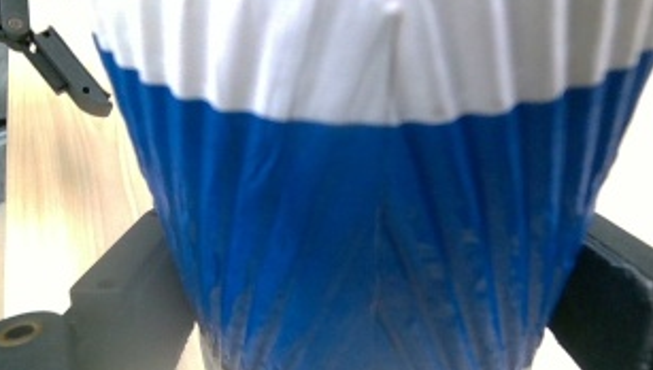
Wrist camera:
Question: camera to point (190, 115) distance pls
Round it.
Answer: The depth is 0.05 m.

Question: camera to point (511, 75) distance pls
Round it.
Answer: The depth is 0.04 m.

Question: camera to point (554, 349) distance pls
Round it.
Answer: The depth is 0.23 m.

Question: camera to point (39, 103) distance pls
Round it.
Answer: The depth is 0.37 m.

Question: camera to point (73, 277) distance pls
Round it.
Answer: The depth is 0.27 m.

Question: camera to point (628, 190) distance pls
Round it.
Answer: The depth is 0.28 m.

